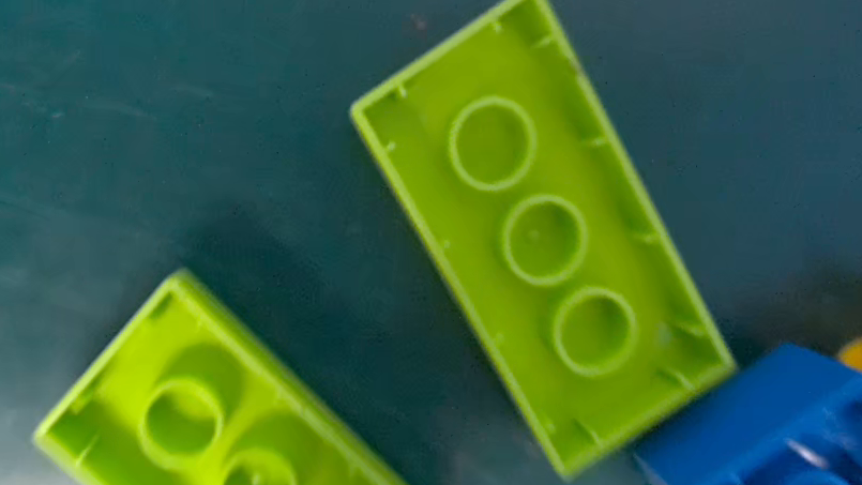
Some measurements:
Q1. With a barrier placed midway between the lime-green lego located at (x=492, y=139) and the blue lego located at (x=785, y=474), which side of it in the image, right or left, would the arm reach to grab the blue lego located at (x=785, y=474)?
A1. Right.

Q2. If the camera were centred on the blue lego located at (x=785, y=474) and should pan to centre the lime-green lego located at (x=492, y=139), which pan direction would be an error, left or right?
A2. Right.

